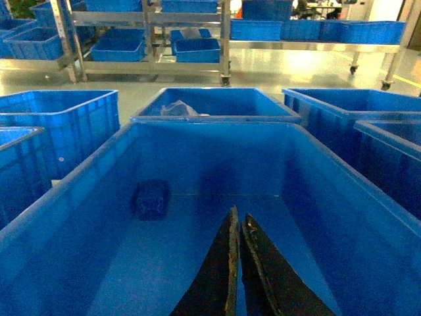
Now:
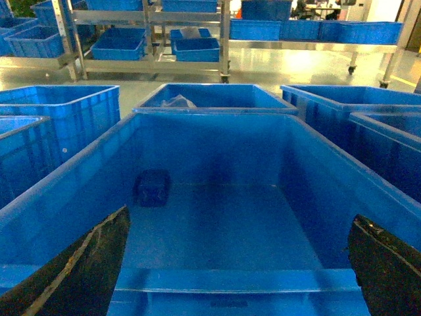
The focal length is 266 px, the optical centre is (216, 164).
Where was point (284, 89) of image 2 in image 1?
[286, 92]
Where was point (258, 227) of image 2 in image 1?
hidden
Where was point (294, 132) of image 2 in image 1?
[298, 143]
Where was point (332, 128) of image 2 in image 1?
[336, 136]
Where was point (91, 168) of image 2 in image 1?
[85, 188]
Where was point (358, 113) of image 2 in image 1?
[363, 121]
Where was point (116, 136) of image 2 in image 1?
[112, 150]
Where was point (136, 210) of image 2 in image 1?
[134, 225]
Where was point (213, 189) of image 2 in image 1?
[214, 201]
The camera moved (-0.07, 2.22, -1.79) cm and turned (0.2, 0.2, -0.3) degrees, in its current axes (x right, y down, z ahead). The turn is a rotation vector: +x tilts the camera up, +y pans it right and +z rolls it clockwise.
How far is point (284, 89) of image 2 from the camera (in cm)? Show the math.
Same point in image 1: (286, 92)
Lens distortion: small
Without the rotation = (286, 92) rotated by (-0.2, -0.2, 0.3) degrees = (285, 93)
Disparity in y = 93 - 89 = 4 px, too small to triangulate
Depth by eye ~ 94.0 cm
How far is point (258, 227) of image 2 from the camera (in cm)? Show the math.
Same point in image 1: hidden, so can't triangulate
Depth by eye ~ 44.5 cm
